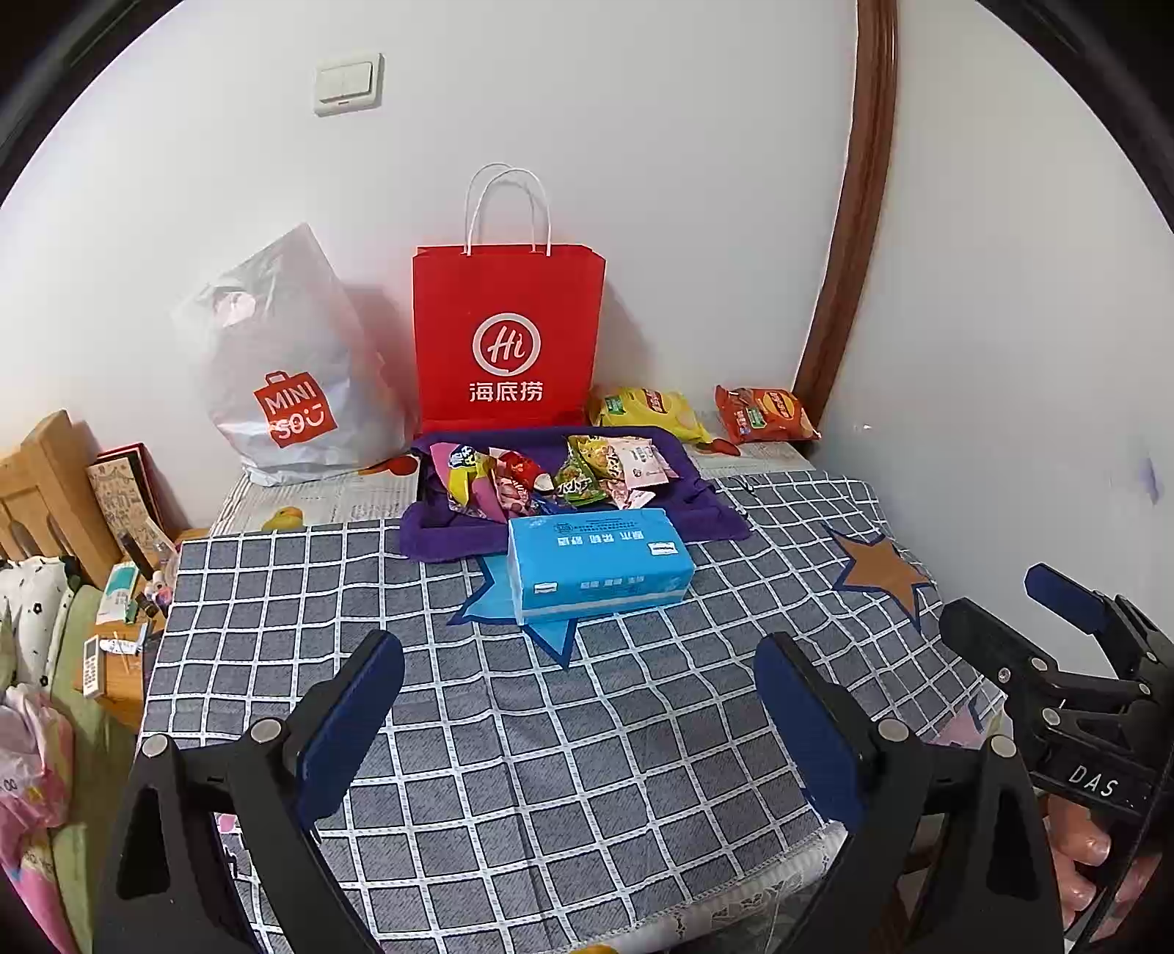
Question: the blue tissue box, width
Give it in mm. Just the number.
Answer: 94

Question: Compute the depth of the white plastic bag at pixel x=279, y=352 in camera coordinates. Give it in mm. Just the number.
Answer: 399

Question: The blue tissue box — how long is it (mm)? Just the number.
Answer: 158

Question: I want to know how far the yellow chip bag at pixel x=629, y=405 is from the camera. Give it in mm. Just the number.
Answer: 661

